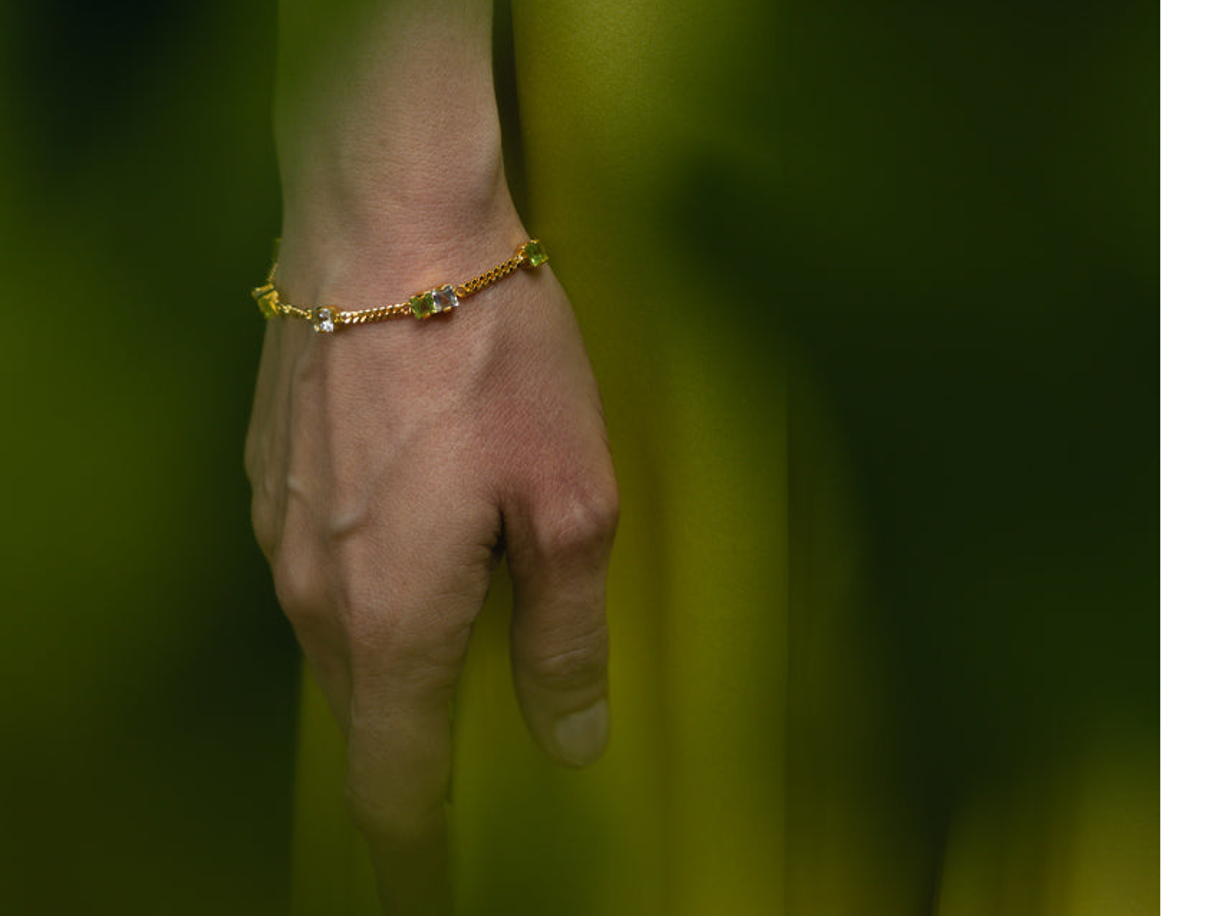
- The bracelet at (402, 307) — how long is it? A rough figure will do. Tell me briefly.
- Around 7 centimeters long.
- From where this photo was taken, how far away is the bracelet at (402, 307)? A rough figure will do. Answer in a sentence.
- It's roughly 57 centimeters from the lens.
